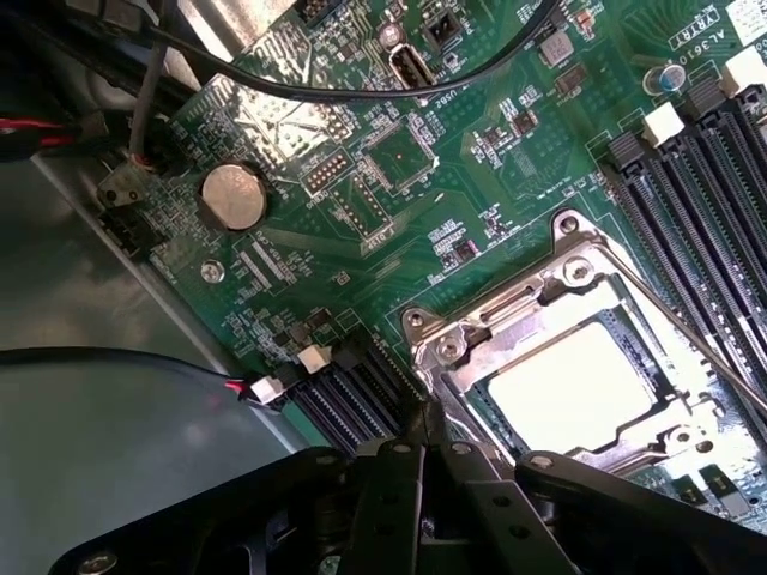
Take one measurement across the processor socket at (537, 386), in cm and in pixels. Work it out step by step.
Real size ≈ 7.2 cm
Endpoints: (472, 428), (659, 310)
Apparent size = √((659 - 472)² + (428 - 310)²) = 221 px
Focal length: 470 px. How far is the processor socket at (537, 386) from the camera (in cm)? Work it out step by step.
Distance from the camera = focal length × real size / apparent size = 470 × 7.2 / 221 = 15.3 cm
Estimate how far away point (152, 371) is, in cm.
14.4
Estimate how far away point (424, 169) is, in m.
0.14
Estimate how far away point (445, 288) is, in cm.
15.3
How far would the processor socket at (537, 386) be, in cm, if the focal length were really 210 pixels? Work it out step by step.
Distance from the camera = focal length × real size / apparent size = 210 × 7.2 / 221 = 6.8 cm
